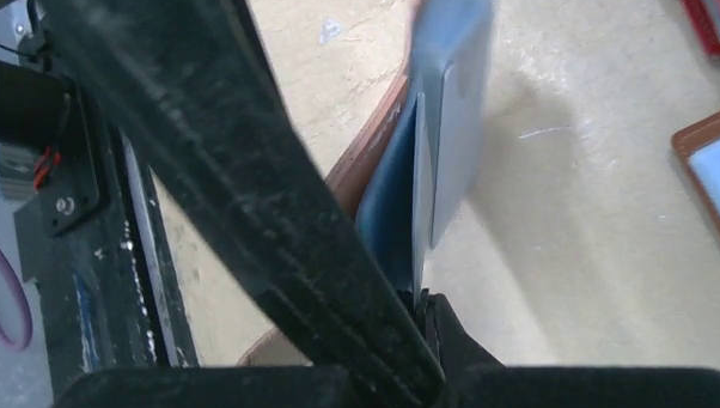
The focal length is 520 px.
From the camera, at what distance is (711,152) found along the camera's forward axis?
0.195 meters

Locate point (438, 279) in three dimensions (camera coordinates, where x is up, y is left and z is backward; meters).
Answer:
(-0.040, -0.042, -0.271)

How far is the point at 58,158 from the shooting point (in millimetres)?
451

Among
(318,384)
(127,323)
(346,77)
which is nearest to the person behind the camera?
(318,384)

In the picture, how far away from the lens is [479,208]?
0.262 meters

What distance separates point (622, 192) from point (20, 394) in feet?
1.550

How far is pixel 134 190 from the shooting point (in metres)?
0.417

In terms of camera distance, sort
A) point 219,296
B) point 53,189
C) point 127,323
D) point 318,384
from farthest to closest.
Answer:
1. point 53,189
2. point 127,323
3. point 219,296
4. point 318,384

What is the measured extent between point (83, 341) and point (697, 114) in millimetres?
430

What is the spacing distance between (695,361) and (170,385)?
23.3cm

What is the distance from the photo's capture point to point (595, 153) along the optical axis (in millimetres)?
233

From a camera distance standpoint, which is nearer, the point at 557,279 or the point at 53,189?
the point at 557,279

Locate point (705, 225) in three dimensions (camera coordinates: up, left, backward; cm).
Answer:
(-0.9, -14.8, -20.5)

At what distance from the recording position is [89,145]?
0.431 meters

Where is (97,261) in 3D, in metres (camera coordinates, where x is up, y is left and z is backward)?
(-0.043, 0.197, -0.421)

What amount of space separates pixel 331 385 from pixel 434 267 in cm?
23.9

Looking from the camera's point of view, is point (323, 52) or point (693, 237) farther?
point (323, 52)

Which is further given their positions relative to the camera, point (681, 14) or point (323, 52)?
point (323, 52)

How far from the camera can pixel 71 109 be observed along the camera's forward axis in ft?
1.467

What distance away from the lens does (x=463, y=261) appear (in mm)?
264

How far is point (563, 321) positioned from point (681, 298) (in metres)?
0.052

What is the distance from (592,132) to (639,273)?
6.9 cm

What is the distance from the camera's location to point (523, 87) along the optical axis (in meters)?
0.256
